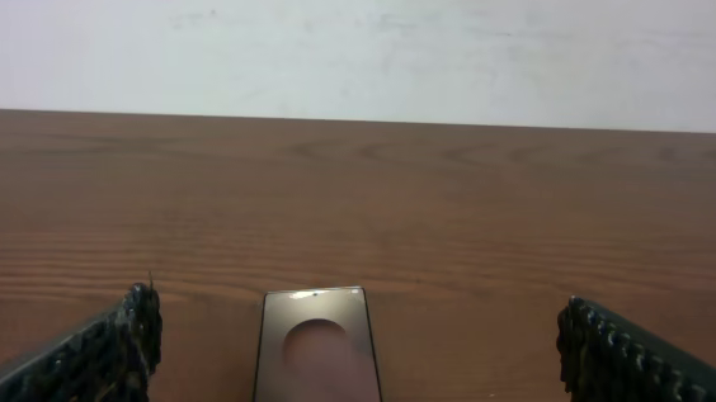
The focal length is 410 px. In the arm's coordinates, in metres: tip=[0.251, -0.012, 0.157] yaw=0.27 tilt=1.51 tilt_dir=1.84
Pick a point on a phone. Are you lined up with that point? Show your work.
Phone: at (316, 368)
Where the gripper would land, going straight down: below the image
Error right in the image ≈ -0.021 m
Error up in the image ≈ 0.105 m
Image right, in the arm's axes = (cos(yaw), sin(yaw)) = (cos(0.27), sin(0.27)) = (0.964, 0.267)
Image up, in the arm's axes = (-sin(yaw), cos(yaw)) = (-0.267, 0.964)
Move = error right × image right + error up × image up = -0.021 × (0.964, 0.267) + 0.105 × (-0.267, 0.964) = (-0.048, 0.096) m
New position = tip + move = (0.251, -0.012) + (-0.048, 0.096) = (0.203, 0.084) m
Distance to move = √((-0.048)² + 0.096²) = 0.107 m
Lined up (within 0.02 m)? 0.107 ≥ 0.02, so no
